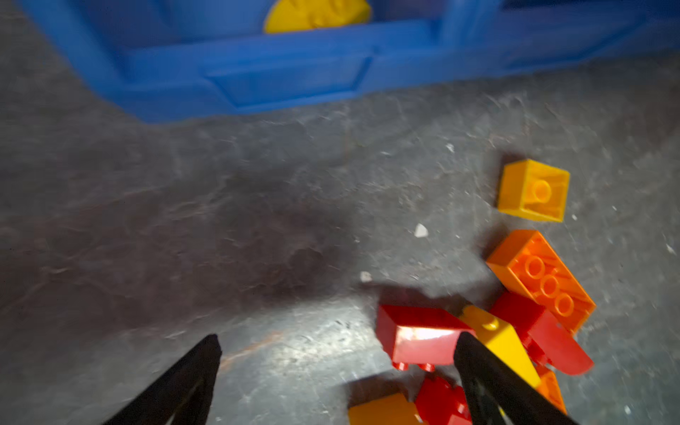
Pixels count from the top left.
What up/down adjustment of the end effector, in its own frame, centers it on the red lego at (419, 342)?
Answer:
Down by 0.031 m.
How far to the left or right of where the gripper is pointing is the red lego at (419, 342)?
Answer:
Right by 0.046 m.
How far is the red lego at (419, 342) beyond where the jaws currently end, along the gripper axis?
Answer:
Roughly 0.025 m.
